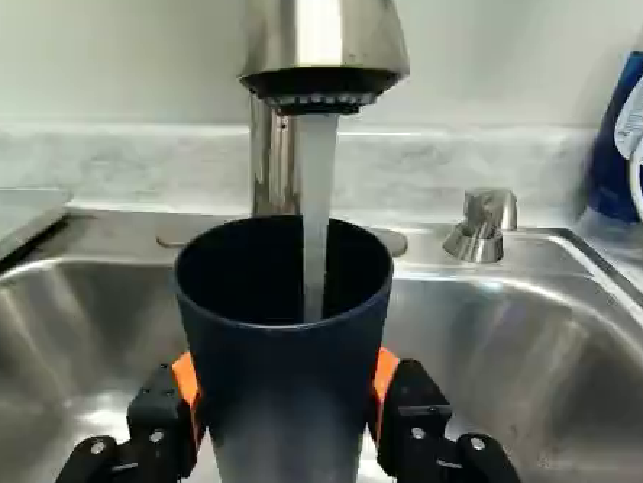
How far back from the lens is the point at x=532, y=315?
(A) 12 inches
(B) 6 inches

(A) 12 inches

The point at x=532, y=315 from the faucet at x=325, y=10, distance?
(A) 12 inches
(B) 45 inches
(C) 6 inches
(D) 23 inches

(A) 12 inches

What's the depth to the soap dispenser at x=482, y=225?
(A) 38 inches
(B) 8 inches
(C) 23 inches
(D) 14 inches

(D) 14 inches

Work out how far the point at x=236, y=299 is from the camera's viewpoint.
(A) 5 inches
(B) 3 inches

(A) 5 inches

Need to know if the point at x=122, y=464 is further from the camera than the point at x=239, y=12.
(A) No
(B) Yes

(A) No

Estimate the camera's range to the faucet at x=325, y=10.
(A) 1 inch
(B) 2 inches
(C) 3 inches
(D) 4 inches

(D) 4 inches

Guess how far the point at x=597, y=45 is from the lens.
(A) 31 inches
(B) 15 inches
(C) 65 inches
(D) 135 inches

(B) 15 inches

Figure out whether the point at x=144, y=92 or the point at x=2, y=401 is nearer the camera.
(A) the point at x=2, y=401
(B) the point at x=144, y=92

(A) the point at x=2, y=401

